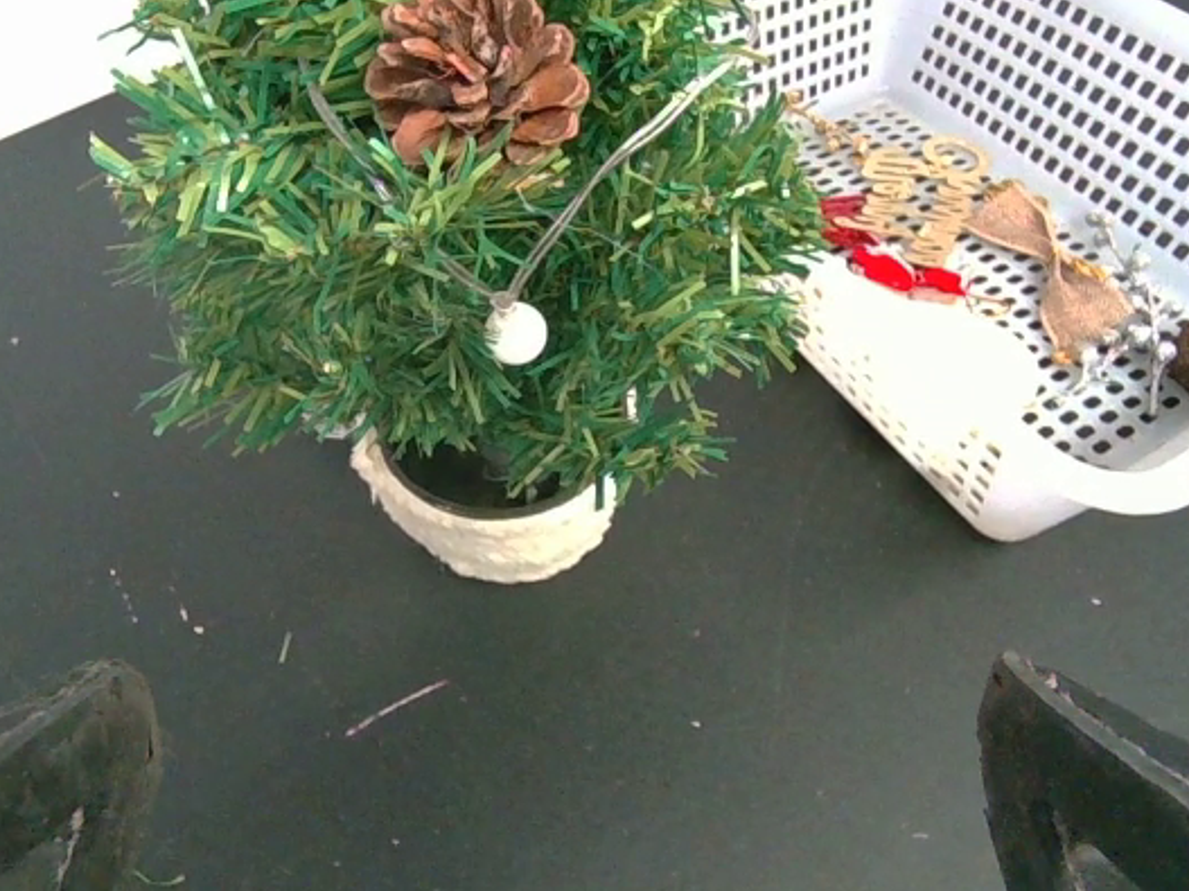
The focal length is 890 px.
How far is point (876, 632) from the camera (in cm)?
35.4
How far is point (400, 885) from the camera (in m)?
0.306
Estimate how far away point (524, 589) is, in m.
0.371
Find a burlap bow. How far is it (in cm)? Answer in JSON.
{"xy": [1084, 303], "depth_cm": 42.5}
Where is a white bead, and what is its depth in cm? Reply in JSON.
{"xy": [515, 330], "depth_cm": 21.2}
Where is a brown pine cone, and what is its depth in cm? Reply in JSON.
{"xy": [477, 66], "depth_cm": 16.8}
